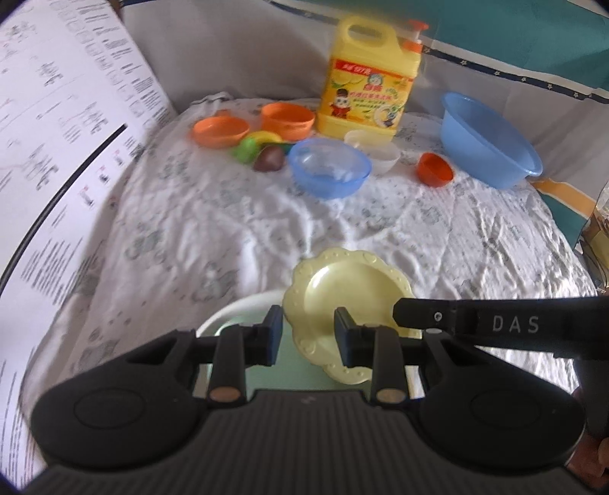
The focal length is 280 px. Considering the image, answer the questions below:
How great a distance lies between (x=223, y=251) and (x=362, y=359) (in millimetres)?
219

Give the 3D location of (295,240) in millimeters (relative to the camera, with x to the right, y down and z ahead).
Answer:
(-14, -5, 312)

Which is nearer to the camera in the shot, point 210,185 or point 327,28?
point 210,185

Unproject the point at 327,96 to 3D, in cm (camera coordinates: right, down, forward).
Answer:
(3.4, -25.5, 43.9)

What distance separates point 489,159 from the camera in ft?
1.435

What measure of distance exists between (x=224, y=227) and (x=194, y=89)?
0.443 m

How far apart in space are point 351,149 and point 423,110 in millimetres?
351

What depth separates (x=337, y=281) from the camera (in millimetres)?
183

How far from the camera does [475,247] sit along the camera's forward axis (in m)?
0.363

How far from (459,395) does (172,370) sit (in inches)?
2.96

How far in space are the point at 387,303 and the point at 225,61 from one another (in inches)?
23.30

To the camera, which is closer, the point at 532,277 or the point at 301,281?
the point at 301,281

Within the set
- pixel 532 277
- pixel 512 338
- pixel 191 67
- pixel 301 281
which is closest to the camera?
pixel 512 338

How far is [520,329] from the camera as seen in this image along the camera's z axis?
0.079m

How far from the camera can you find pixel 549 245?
0.412m

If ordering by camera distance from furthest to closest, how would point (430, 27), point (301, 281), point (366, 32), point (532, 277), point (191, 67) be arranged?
point (191, 67), point (430, 27), point (366, 32), point (532, 277), point (301, 281)

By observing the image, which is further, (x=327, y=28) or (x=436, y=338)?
(x=327, y=28)

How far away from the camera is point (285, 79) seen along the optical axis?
54.1 centimetres

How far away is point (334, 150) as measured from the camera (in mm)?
386

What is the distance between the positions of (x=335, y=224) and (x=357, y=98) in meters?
0.248

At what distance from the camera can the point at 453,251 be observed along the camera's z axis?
1.144ft

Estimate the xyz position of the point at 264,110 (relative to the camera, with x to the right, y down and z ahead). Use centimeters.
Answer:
(-7.5, -23.7, 45.6)

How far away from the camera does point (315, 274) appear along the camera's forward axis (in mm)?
178
